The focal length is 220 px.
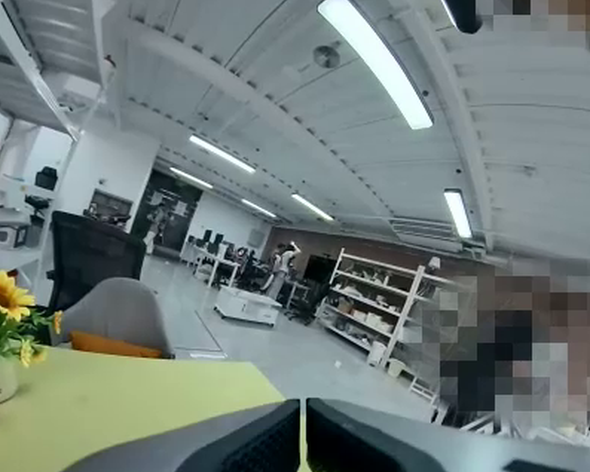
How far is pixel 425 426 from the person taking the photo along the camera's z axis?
52mm

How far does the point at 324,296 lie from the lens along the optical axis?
4.848 m

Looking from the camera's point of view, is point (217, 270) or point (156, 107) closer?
point (156, 107)

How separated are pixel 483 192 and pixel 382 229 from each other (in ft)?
8.518

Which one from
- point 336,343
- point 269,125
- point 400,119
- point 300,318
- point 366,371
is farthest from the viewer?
point 300,318

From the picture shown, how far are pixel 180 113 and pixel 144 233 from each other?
2.818 metres

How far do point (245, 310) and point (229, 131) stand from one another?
306.4 cm

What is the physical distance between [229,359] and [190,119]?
4.035 meters

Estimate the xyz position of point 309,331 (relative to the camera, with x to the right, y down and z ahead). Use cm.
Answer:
(29.8, 187.4, 412.3)

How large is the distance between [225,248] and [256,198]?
147.7cm

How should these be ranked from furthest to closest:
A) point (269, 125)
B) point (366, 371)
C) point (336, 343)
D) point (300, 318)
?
point (300, 318) → point (336, 343) → point (269, 125) → point (366, 371)

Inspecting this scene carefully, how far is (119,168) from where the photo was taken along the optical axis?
4160 mm

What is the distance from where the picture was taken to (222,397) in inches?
14.64

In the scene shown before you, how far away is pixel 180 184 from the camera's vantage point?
524.4 centimetres

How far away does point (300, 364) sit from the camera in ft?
8.082

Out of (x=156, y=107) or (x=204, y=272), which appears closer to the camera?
(x=156, y=107)

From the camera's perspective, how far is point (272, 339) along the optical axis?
3.021 metres

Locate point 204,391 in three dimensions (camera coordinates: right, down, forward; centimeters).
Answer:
(-19.2, 31.2, 37.0)

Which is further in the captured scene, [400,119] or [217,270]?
[217,270]

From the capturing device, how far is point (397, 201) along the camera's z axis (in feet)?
13.150

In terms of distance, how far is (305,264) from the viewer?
533.8cm

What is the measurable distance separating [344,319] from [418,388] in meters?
2.102

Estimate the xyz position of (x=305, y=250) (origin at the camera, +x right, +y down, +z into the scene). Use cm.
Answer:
(25.7, 34.1, 555.5)
